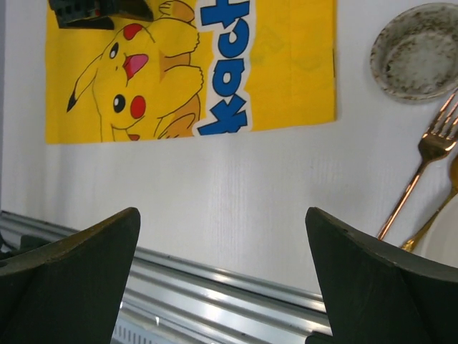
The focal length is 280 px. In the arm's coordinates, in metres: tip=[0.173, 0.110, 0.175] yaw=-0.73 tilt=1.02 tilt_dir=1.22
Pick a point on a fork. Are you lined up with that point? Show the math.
Fork: at (438, 141)
Spot straight below the gripper: (305, 200)
Gap right in the picture ≈ 0.113 m
Gap up in the picture ≈ 0.053 m
Picture right, in the arm's axes = (cos(yaw), sin(yaw)) = (cos(-0.73), sin(-0.73)) = (0.745, -0.667)
Picture up, in the arm's axes = (-sin(yaw), cos(yaw)) = (0.667, 0.745)
Move = gap right × picture right + gap up × picture up = 0.113 × (0.745, -0.667) + 0.053 × (0.667, 0.745) = (0.120, -0.036) m
New position = tip + move = (0.173, 0.110) + (0.120, -0.036) = (0.293, 0.074) m
Length of the move = √(0.120² + (-0.036)²) = 0.125 m
Lined up (within 0.02 m)? 0.125 ≥ 0.02, so no
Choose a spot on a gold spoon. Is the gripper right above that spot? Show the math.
Gold spoon: at (411, 244)
Spot straight below the gripper: (305, 200)
Gap right in the picture ≈ 0.092 m
Gap up in the picture ≈ -0.036 m
Picture right, in the arm's axes = (cos(yaw), sin(yaw)) = (cos(-0.73), sin(-0.73)) = (0.745, -0.667)
Picture up, in the arm's axes = (-sin(yaw), cos(yaw)) = (0.667, 0.745)
Move = gap right × picture right + gap up × picture up = 0.092 × (0.745, -0.667) + (-0.036) × (0.667, 0.745) = (0.045, -0.088) m
New position = tip + move = (0.173, 0.110) + (0.045, -0.088) = (0.218, 0.022) m
Length of the move = √(0.045² + (-0.088)²) = 0.099 m
Lined up (within 0.02 m)? 0.099 ≥ 0.02, so no
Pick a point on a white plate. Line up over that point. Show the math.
White plate: at (438, 246)
Spot straight below the gripper: (305, 200)
Gap right in the picture ≈ 0.111 m
Gap up in the picture ≈ -0.036 m
Picture right, in the arm's axes = (cos(yaw), sin(yaw)) = (cos(-0.73), sin(-0.73)) = (0.745, -0.667)
Picture up, in the arm's axes = (-sin(yaw), cos(yaw)) = (0.667, 0.745)
Move = gap right × picture right + gap up × picture up = 0.111 × (0.745, -0.667) + (-0.036) × (0.667, 0.745) = (0.059, -0.101) m
New position = tip + move = (0.173, 0.110) + (0.059, -0.101) = (0.232, 0.009) m
Length of the move = √(0.059² + (-0.101)²) = 0.117 m
Lined up to begin with (within 0.02 m)? 0.117 ≥ 0.02, so no
